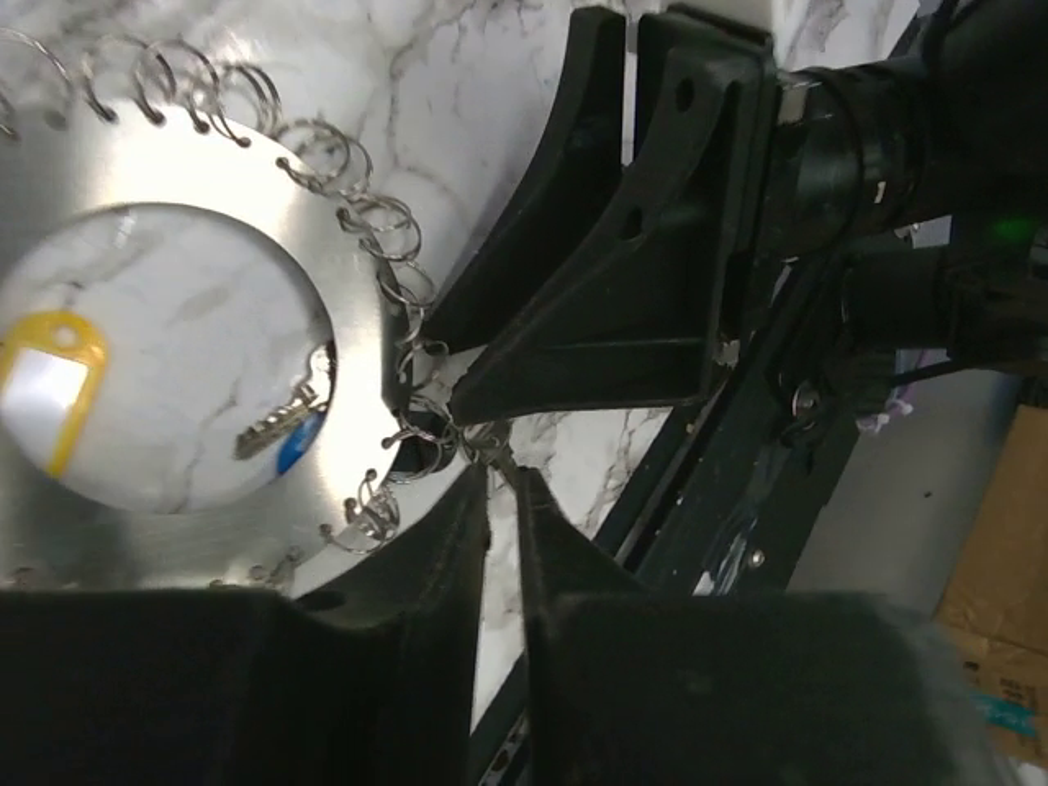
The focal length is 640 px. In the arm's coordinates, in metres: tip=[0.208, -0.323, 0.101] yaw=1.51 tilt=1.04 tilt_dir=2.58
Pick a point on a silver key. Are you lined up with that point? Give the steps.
Silver key: pixel (311, 397)
Going straight down, the gripper lands at: (349, 454)
Offset right in the picture: about -0.012 m
Offset up in the picture: about 0.019 m
Picture right, in the arm's axes = (cos(yaw), sin(yaw)) = (cos(1.51), sin(1.51)) = (0.061, 0.998)
Picture up, in the arm's axes = (-sin(yaw), cos(yaw)) = (-0.998, 0.061)
Move = offset right * picture right + offset up * picture up = -0.012 * (0.061, 0.998) + 0.019 * (-0.998, 0.061) = (-0.020, -0.011) m
Target = tip + move = (0.208, -0.323) + (-0.020, -0.011) = (0.188, -0.334) m
Length of the move = sqrt((-0.020)^2 + (-0.011)^2) = 0.023 m
Lined up (within 0.02 m)? 0.023 >= 0.02, so no
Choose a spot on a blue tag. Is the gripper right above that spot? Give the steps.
Blue tag: pixel (292, 449)
Going straight down, the gripper lands at: (349, 454)
Offset right in the picture: about -0.019 m
Offset up in the picture: about 0.003 m
Picture right, in the arm's axes = (cos(yaw), sin(yaw)) = (cos(1.51), sin(1.51)) = (0.061, 0.998)
Picture up, in the arm's axes = (-sin(yaw), cos(yaw)) = (-0.998, 0.061)
Move = offset right * picture right + offset up * picture up = -0.019 * (0.061, 0.998) + 0.003 * (-0.998, 0.061) = (-0.004, -0.019) m
Target = tip + move = (0.208, -0.323) + (-0.004, -0.019) = (0.204, -0.342) m
Length of the move = sqrt((-0.004)^2 + (-0.019)^2) = 0.019 m
Lined up (within 0.02 m)? 0.019 < 0.02, so yes
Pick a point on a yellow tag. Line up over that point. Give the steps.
Yellow tag: pixel (53, 356)
Going straight down, the gripper lands at: (349, 454)
Offset right in the picture: about -0.081 m
Offset up in the picture: about 0.031 m
Picture right, in the arm's axes = (cos(yaw), sin(yaw)) = (cos(1.51), sin(1.51)) = (0.061, 0.998)
Picture up, in the arm's axes = (-sin(yaw), cos(yaw)) = (-0.998, 0.061)
Move = offset right * picture right + offset up * picture up = -0.081 * (0.061, 0.998) + 0.031 * (-0.998, 0.061) = (-0.036, -0.079) m
Target = tip + move = (0.208, -0.323) + (-0.036, -0.079) = (0.172, -0.402) m
Length of the move = sqrt((-0.036)^2 + (-0.079)^2) = 0.087 m
Already lined up (within 0.02 m)? 0.087 >= 0.02, so no
